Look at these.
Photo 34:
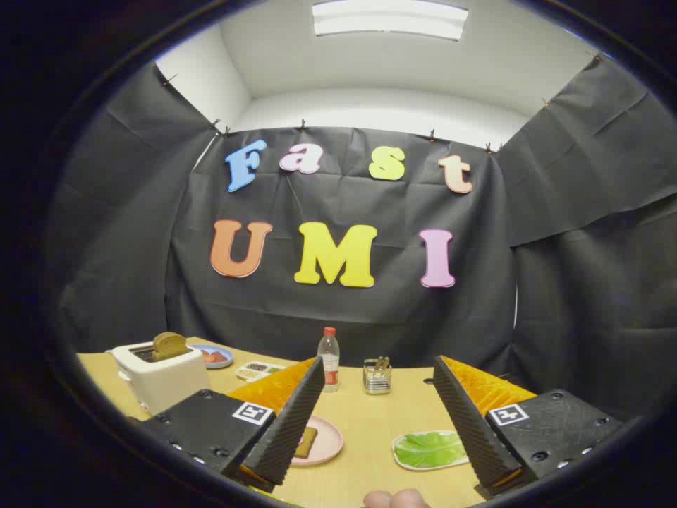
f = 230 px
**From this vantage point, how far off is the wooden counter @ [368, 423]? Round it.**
Roughly 37 cm.

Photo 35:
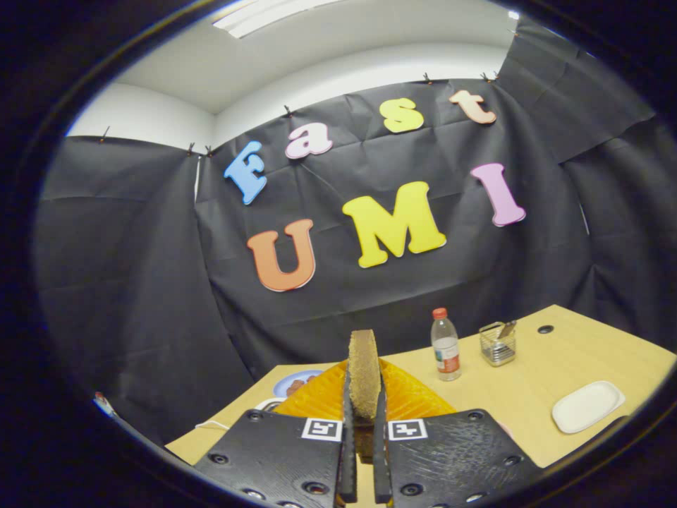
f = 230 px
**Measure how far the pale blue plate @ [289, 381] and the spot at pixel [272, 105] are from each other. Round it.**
Roughly 166 cm.

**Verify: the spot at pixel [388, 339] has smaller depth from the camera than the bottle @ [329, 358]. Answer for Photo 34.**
No.

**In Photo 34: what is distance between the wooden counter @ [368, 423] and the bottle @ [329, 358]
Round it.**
Roughly 23 cm.

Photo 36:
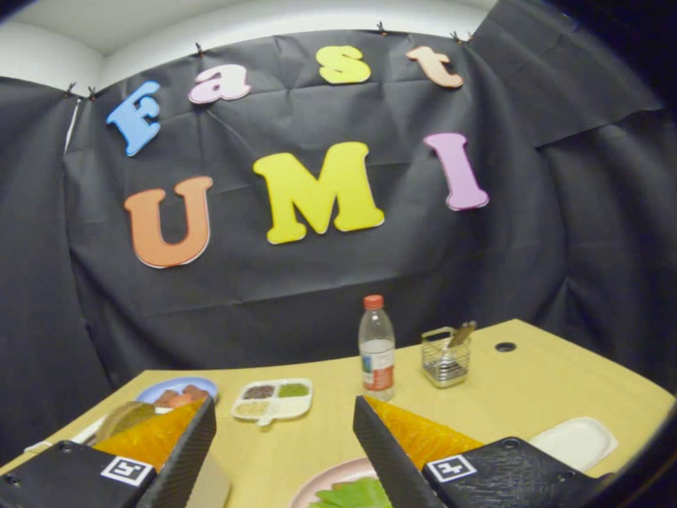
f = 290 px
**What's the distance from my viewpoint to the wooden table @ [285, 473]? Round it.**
Roughly 28 cm.

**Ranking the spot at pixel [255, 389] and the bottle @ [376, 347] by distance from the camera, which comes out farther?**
The spot at pixel [255, 389].

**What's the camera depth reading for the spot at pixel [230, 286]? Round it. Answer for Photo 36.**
Roughly 81 cm.

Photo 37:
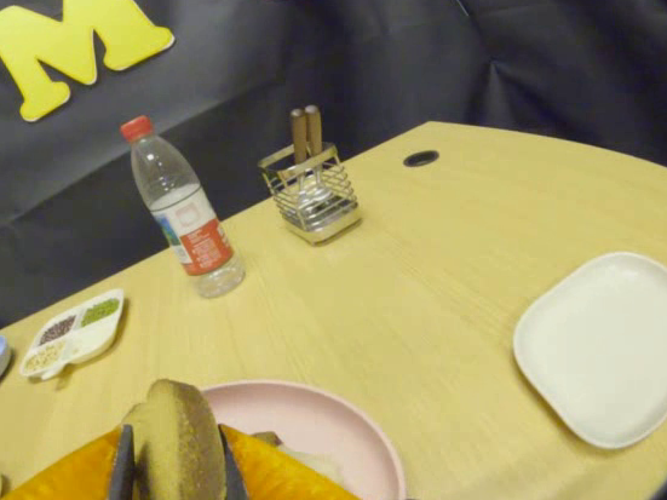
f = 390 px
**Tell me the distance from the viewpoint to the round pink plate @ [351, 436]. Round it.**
Roughly 19 cm.

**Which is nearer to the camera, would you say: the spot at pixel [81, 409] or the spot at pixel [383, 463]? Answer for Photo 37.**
The spot at pixel [383, 463].

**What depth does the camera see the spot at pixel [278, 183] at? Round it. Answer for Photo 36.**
Roughly 85 cm.

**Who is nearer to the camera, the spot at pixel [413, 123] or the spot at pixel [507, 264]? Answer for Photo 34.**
The spot at pixel [507, 264].

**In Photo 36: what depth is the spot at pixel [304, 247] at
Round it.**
Roughly 85 cm.

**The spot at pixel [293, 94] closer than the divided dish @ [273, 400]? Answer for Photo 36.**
No.

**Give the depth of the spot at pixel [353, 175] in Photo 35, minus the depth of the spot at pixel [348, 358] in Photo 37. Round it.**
64 cm.

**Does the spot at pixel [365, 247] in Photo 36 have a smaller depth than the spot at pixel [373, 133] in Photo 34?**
Yes.

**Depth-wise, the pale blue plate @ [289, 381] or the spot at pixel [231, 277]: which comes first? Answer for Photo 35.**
The pale blue plate @ [289, 381].

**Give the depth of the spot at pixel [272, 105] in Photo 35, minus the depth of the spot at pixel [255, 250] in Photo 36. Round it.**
26 cm.

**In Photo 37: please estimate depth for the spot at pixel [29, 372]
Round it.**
Roughly 34 cm.

